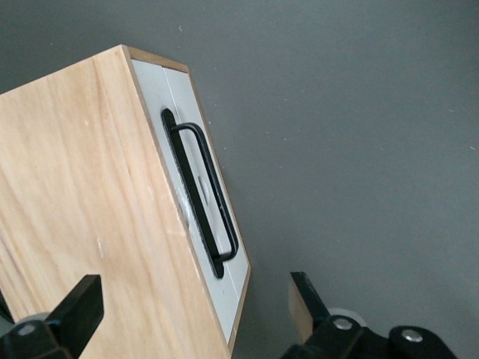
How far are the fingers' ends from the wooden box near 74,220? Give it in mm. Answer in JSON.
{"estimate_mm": 228}
